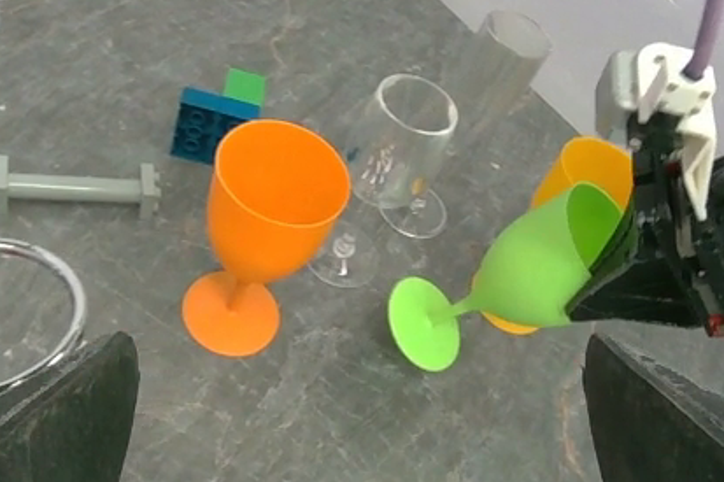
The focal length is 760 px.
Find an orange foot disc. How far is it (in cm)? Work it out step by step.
Pixel: (230, 326)
Endpoints: (183, 301), (277, 332)
Size in pixels = √((277 - 183)² + (332 - 301)²) = 99 px
Real size ≈ 7.5 cm
Distance from the camera = focal length × real size / size in pixels = 760 × 7.5 / 99 = 57.6 cm
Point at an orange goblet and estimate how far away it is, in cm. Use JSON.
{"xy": [283, 188], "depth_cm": 51.0}
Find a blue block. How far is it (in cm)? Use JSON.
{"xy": [211, 113], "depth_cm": 61.2}
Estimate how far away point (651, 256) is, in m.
0.390
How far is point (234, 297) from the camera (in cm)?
57.1
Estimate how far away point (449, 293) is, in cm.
66.6
